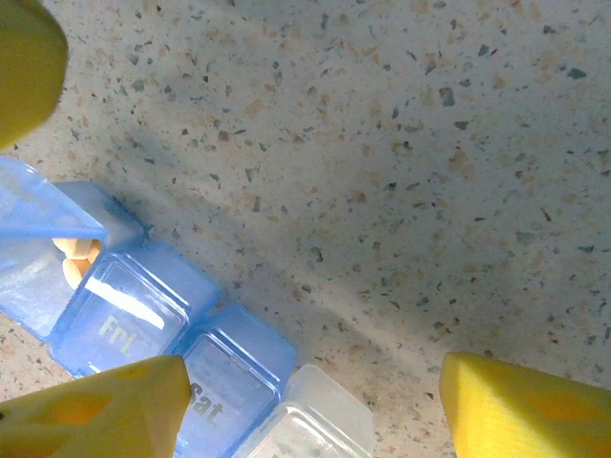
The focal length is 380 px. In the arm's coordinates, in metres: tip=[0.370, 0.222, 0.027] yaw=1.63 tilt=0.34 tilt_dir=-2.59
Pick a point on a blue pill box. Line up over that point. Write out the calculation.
Blue pill box: at (241, 363)
Going straight down, the gripper lands at: (321, 342)
Gap right in the picture ≈ -0.017 m
Gap up in the picture ≈ 0.002 m
Picture right, in the arm's axes = (cos(yaw), sin(yaw)) = (cos(1.63), sin(1.63)) = (-0.059, 0.998)
Picture up, in the arm's axes = (-sin(yaw), cos(yaw)) = (-0.998, -0.059)
Move = gap right × picture right + gap up × picture up = -0.017 × (-0.059, 0.998) + 0.002 × (-0.998, -0.059) = (-0.001, -0.017) m
Goal = tip + move = (0.370, 0.222) + (-0.001, -0.017) = (0.369, 0.205) m
Length of the move = √((-0.001)² + (-0.017)²) = 0.017 m
Already lined up (within 0.02 m)? 0.017 < 0.02, so yes
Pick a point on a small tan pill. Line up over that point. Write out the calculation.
Small tan pill: at (77, 248)
Going straight down, the gripper lands at: (321, 342)
Gap right in the picture ≈ -0.067 m
Gap up in the picture ≈ 0.029 m
Picture right, in the arm's axes = (cos(yaw), sin(yaw)) = (cos(1.63), sin(1.63)) = (-0.059, 0.998)
Picture up, in the arm's axes = (-sin(yaw), cos(yaw)) = (-0.998, -0.059)
Move = gap right × picture right + gap up × picture up = -0.067 × (-0.059, 0.998) + 0.029 × (-0.998, -0.059) = (-0.025, -0.069) m
Goal = tip + move = (0.370, 0.222) + (-0.025, -0.069) = (0.345, 0.153) m
Length of the move = √((-0.025)² + (-0.069)²) = 0.073 m
Already lined up (within 0.02 m)? 0.073 ≥ 0.02, so no
